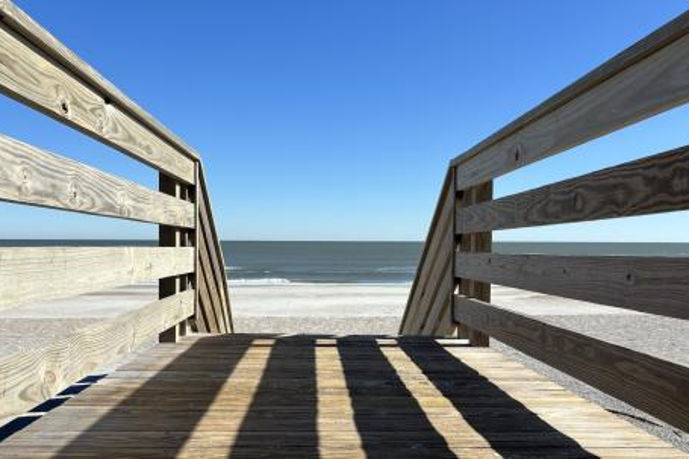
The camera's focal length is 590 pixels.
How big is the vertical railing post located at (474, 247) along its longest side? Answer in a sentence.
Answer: At its longest, the vertical railing post located at (474, 247) measures roughly 3.3 feet.
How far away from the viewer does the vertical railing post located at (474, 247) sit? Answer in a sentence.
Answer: The distance between the camera and the vertical railing post located at (474, 247) comes out to 11.0 feet.
